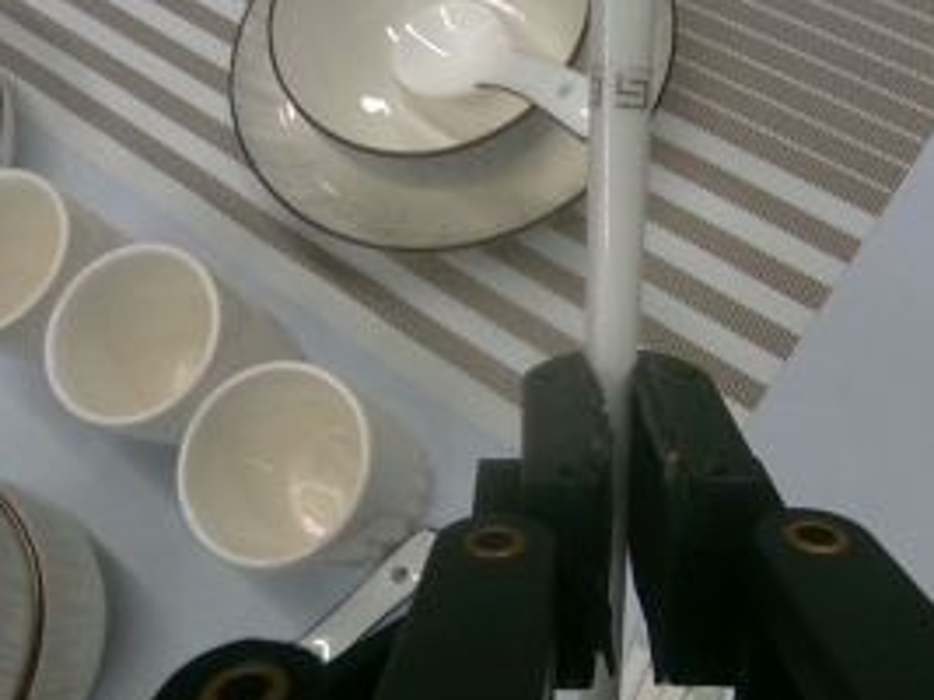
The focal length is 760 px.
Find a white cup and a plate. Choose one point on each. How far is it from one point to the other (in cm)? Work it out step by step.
White cup: at (155, 334), depth ~ 28.4 cm
Plate: at (334, 183), depth ~ 31.4 cm
Offset in the image plane ~ 8.7 cm
Depth offset = 31.4 - 28.4 = 3.0 cm
Distance = sqrt(offset in the image plane**2 + depth offset**2) = sqrt(8.7**2 + 3.0**2) = 9.2 cm
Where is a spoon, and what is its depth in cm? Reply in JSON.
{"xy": [460, 54], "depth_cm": 29.1}
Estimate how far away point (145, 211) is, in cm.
34.0
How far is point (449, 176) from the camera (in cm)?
26.5
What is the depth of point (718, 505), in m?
0.07
